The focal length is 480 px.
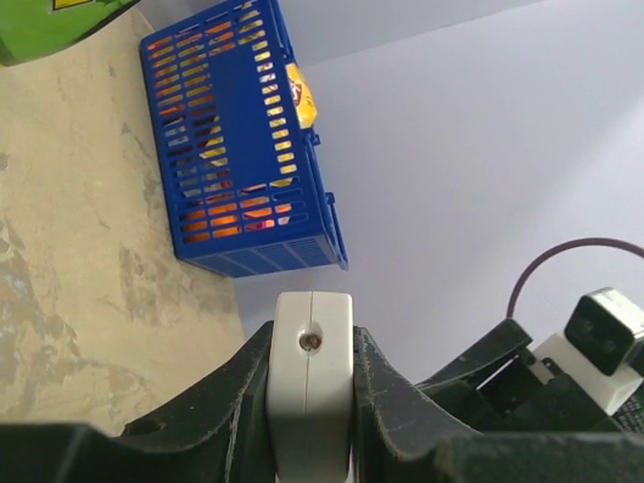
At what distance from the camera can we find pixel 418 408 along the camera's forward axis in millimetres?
81

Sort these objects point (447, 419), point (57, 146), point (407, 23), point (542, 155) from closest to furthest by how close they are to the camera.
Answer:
point (447, 419) → point (57, 146) → point (542, 155) → point (407, 23)

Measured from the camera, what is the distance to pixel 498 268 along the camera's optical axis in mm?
825

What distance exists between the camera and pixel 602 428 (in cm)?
25.7

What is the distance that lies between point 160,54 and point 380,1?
0.404m

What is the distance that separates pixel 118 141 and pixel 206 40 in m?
0.213

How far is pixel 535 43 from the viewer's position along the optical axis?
0.918 meters

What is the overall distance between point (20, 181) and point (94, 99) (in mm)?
187

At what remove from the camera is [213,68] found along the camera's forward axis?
650 mm

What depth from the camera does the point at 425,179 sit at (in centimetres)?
88.7

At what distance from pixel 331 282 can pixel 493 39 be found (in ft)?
1.908

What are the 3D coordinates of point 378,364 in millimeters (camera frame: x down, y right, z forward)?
(27, 13, 105)

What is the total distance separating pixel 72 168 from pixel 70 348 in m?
0.167

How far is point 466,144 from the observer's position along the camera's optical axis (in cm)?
89.1

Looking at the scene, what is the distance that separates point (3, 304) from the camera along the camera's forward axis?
1.021ft

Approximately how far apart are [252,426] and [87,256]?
0.385 m

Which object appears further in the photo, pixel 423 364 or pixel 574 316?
pixel 423 364

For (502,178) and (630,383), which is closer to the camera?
(630,383)

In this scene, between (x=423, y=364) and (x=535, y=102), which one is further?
(x=535, y=102)

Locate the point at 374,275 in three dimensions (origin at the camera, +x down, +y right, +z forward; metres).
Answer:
(0.062, 0.096, 0.858)

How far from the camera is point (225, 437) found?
0.070 metres

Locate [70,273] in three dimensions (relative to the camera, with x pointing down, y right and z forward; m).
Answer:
(0.026, -0.204, 0.391)

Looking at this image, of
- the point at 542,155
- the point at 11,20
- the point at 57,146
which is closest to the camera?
the point at 11,20
